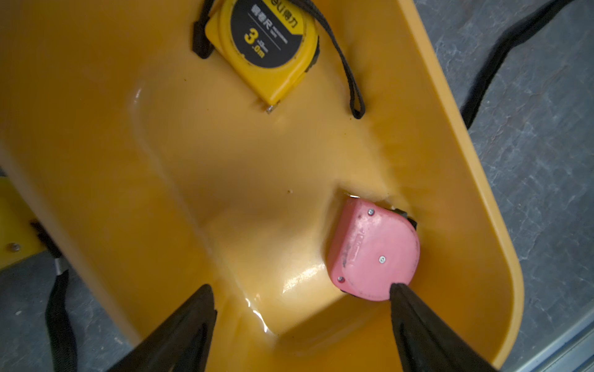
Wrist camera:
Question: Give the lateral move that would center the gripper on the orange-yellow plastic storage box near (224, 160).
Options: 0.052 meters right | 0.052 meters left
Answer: 0.052 meters left

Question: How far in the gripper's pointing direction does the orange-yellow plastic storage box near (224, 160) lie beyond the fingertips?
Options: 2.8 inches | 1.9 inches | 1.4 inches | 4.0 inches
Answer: 2.8 inches

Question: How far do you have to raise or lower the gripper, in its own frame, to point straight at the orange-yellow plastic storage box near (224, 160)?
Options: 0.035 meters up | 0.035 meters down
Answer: 0.035 meters up

